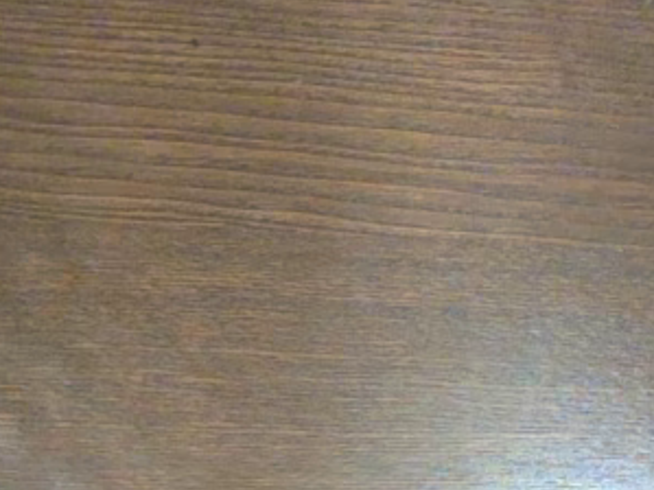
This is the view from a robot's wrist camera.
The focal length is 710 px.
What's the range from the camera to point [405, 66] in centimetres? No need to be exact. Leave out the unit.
24

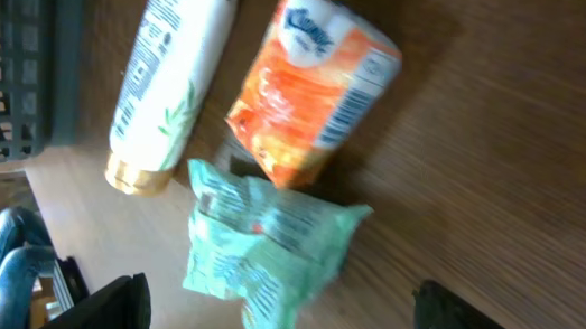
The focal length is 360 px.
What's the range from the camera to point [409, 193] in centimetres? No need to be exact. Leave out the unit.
15

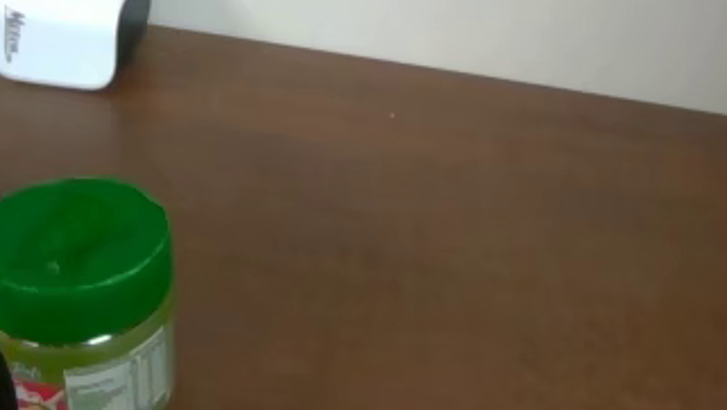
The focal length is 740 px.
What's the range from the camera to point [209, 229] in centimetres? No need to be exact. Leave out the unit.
40

